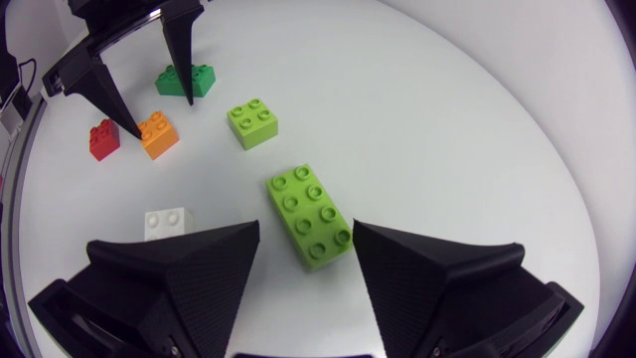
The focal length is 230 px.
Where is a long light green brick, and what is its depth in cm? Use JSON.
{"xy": [310, 216], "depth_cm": 13.4}
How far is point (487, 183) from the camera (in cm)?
18.4
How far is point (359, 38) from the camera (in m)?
0.312
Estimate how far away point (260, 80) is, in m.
0.230
